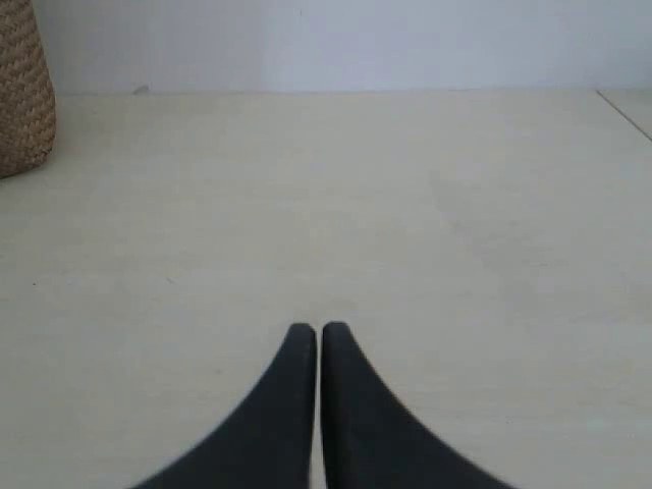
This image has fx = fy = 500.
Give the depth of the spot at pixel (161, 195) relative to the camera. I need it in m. 0.459 m
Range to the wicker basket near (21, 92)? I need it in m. 0.465 m
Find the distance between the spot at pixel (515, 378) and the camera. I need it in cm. 29.0 cm
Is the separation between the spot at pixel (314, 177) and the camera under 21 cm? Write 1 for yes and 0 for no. 0
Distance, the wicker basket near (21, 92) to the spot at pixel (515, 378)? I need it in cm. 47.4 cm
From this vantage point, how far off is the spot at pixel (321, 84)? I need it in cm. 64.0 cm
